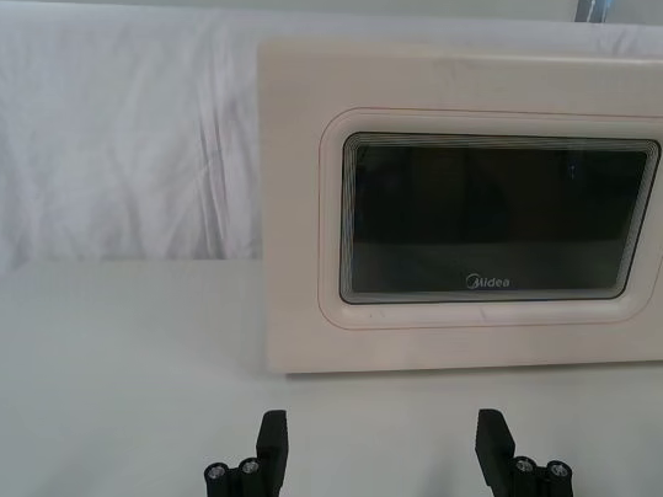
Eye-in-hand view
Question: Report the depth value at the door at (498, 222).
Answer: Approx. 13.7 inches

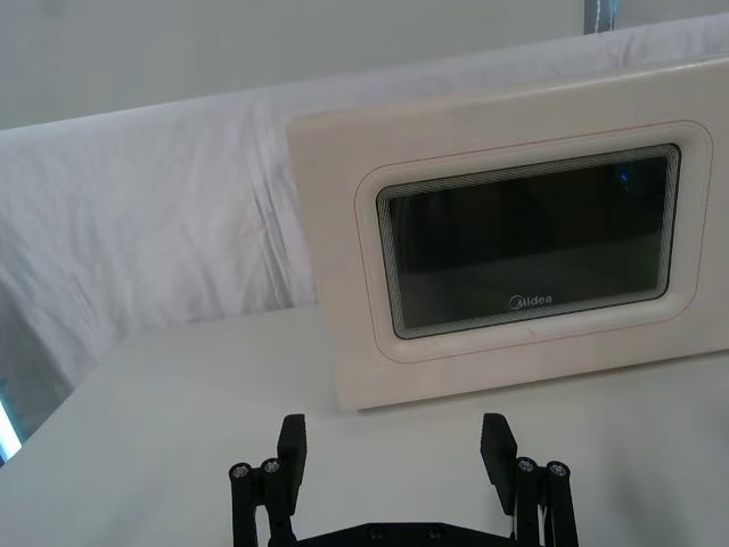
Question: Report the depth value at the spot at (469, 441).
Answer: Approx. 13.9 inches

